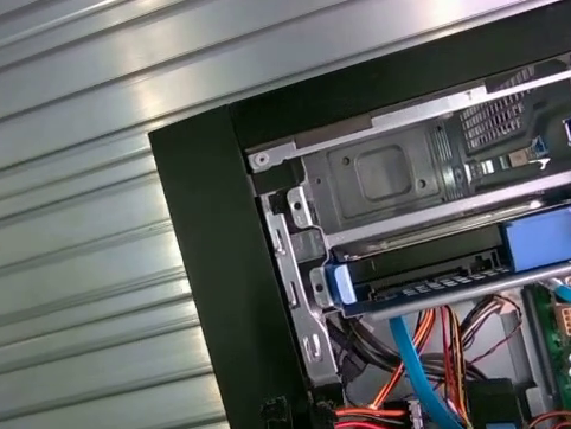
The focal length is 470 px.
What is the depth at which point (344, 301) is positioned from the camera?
0.19 meters

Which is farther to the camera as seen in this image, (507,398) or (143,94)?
(143,94)

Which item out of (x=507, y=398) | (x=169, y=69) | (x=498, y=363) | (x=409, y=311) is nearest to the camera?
(x=507, y=398)

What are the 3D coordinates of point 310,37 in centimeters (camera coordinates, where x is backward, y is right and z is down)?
(-36.0, 1.9, -13.3)

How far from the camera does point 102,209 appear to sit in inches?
14.61

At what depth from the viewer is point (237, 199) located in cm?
18.8

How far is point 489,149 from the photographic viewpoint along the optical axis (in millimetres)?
291

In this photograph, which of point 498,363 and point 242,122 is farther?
point 498,363

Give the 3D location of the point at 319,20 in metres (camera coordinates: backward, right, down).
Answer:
(-0.359, 0.025, -0.145)

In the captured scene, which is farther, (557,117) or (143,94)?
(143,94)

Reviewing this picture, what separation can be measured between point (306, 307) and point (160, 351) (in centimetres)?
22.0

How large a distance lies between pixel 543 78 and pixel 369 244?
0.305 ft

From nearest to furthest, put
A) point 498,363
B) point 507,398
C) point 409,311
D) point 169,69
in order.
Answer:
point 507,398, point 409,311, point 498,363, point 169,69

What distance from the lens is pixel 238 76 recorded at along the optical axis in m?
0.36

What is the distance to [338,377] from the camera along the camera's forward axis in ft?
0.63

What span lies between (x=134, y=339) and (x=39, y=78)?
0.743 ft

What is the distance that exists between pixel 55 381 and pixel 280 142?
0.31 metres

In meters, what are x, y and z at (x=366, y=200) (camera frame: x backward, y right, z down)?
(-0.352, 0.060, -0.010)

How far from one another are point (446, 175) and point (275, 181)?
197 mm

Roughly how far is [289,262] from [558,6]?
137 mm

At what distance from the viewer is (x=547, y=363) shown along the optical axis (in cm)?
33.7

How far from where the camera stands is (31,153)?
1.231ft

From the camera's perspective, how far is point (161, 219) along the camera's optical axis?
14.48 inches
